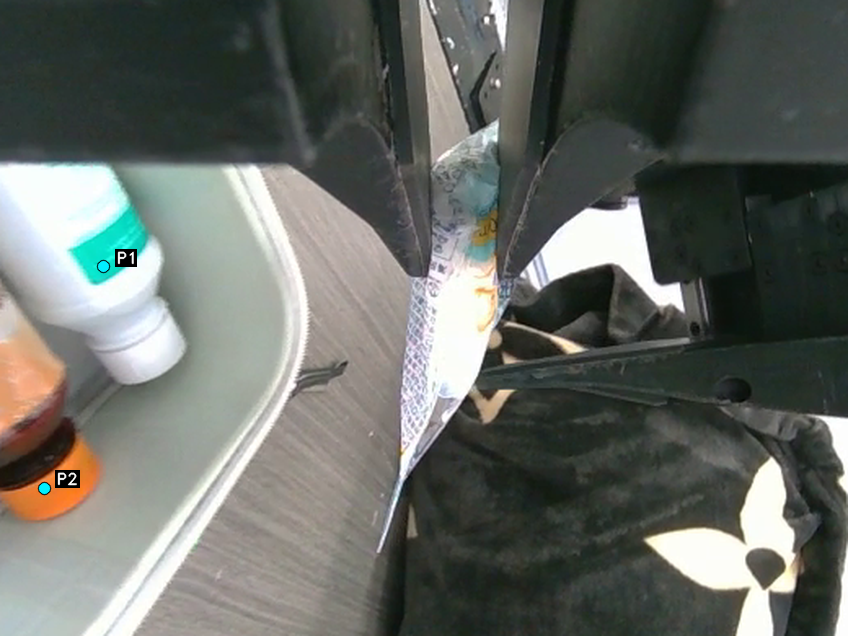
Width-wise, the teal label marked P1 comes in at 1.3 centimeters.
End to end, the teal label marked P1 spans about 2.5 centimeters.
